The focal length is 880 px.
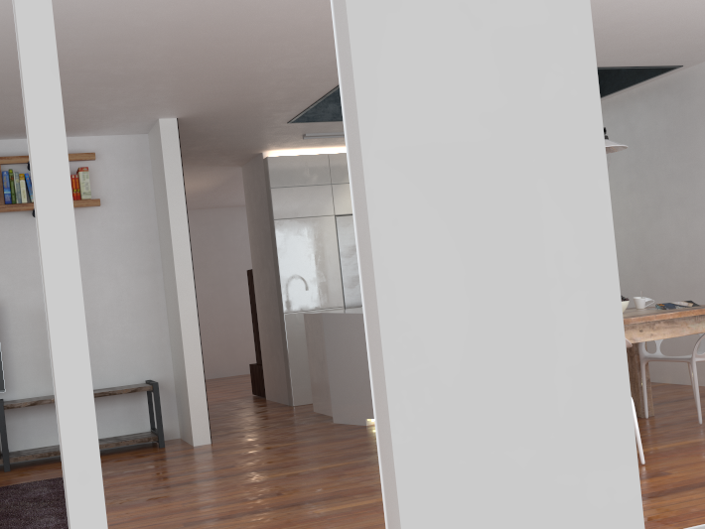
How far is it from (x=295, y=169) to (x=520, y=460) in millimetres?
6395

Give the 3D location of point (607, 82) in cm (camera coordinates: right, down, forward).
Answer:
(218, -155, 778)

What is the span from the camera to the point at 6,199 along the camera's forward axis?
6531mm

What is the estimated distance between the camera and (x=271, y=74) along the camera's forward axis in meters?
5.79

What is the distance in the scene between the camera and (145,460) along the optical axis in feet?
20.3

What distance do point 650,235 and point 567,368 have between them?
17.7 ft

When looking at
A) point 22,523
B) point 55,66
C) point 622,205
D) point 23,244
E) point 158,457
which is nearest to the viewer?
point 55,66

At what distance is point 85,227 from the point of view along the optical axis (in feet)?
22.7

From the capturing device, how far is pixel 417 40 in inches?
98.2

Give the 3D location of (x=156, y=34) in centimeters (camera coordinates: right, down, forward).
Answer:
(-104, -122, 467)

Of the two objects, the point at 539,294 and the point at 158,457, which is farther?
the point at 158,457

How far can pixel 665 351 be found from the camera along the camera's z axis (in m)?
7.55

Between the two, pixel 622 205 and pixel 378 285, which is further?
pixel 622 205

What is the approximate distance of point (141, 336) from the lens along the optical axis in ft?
23.1

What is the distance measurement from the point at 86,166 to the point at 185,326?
1.55 meters

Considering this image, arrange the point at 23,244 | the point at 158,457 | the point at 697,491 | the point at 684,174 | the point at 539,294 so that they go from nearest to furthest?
the point at 539,294 → the point at 697,491 → the point at 158,457 → the point at 23,244 → the point at 684,174

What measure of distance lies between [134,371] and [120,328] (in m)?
0.37

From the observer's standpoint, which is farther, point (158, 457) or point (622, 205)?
point (622, 205)

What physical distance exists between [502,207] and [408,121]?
1.22ft

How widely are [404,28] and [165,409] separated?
5202 millimetres

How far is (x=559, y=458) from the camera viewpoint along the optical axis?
2575 millimetres

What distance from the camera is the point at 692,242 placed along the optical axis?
719 centimetres

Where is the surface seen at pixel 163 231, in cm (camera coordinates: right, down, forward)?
(-150, -26, 693)
